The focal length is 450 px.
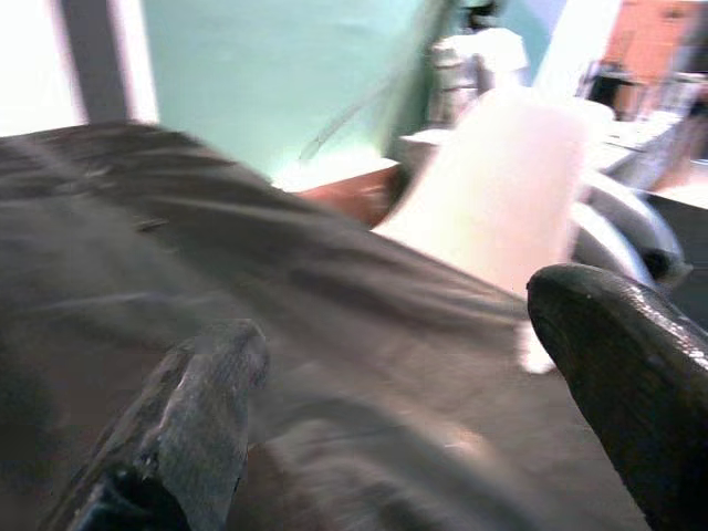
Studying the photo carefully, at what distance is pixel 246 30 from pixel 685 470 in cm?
91.6

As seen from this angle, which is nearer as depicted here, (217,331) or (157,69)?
(217,331)

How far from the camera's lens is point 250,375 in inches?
3.41

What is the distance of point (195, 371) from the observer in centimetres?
7.5

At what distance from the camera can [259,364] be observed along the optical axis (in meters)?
0.09

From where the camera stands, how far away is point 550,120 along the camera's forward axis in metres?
0.84

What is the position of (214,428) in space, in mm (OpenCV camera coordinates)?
(-23, 28, 73)

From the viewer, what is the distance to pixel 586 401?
82 mm

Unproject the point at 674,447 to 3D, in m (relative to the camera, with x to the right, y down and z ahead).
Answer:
(0.045, 0.026, 0.063)

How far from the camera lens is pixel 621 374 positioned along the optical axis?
7.0 centimetres

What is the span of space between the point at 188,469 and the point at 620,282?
79 millimetres

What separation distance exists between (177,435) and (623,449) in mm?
70

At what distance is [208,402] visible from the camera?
0.07 metres

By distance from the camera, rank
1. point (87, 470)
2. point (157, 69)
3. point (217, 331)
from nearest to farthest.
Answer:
point (87, 470), point (217, 331), point (157, 69)

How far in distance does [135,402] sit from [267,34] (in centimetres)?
89.5

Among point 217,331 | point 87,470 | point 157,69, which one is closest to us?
point 87,470

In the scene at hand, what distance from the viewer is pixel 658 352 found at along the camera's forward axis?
0.07 metres

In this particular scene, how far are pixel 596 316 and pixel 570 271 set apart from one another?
0.065ft

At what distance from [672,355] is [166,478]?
0.242ft

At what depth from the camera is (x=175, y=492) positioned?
0.06 meters

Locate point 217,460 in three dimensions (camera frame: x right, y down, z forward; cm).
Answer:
(-2.2, 3.3, 7.2)

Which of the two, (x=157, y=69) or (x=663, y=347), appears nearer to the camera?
(x=663, y=347)
